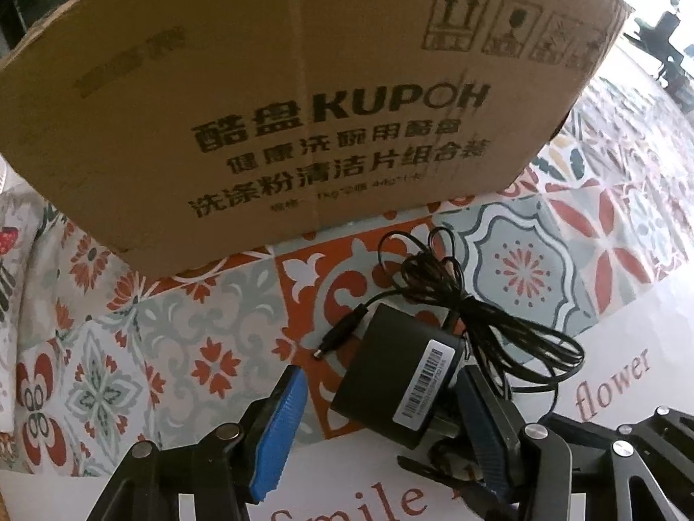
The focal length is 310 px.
Would you mind estimating how wide the black power adapter at column 406, row 360 is?
[A] 38 mm [B] 21 mm [C] 12 mm [D] 7 mm

[A]

Depth to the black power adapter at column 406, row 360, please.
[A] 76 mm [B] 125 mm [C] 47 mm

[B]

